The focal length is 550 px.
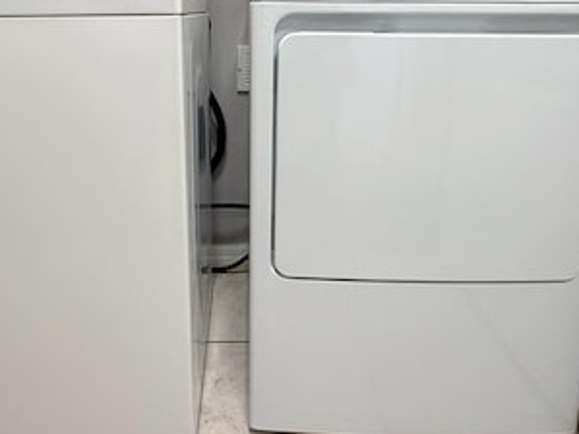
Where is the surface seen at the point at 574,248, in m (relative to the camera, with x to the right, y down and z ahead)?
(0.52, 0.05, 1.08)

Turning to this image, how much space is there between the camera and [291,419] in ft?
3.88

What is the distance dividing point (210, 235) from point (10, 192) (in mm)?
835

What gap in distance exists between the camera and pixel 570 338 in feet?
3.76

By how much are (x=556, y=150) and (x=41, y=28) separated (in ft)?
2.90

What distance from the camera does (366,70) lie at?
0.93 meters

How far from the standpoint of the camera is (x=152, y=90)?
2.77 feet

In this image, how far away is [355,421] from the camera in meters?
1.19

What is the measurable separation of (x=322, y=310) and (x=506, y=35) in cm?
59

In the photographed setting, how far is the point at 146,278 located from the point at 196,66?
1.41 feet

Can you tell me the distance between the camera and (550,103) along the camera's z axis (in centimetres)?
96

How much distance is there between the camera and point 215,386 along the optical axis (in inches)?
53.5

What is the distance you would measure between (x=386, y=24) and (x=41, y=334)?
2.70ft

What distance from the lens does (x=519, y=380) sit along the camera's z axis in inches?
46.0

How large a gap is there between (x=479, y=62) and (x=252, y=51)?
1.25ft

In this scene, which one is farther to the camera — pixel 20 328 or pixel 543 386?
pixel 543 386

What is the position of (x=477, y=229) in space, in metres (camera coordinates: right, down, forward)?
(0.34, 0.02, 1.04)

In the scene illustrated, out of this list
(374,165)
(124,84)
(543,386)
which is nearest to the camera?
(124,84)

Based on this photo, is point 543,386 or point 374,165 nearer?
point 374,165

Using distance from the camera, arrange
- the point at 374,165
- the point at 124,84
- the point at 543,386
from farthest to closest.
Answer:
the point at 543,386, the point at 374,165, the point at 124,84

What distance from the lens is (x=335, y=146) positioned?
978 millimetres

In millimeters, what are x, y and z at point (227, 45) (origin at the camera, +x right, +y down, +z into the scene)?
(-201, -553, 1717)

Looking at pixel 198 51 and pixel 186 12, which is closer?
pixel 186 12
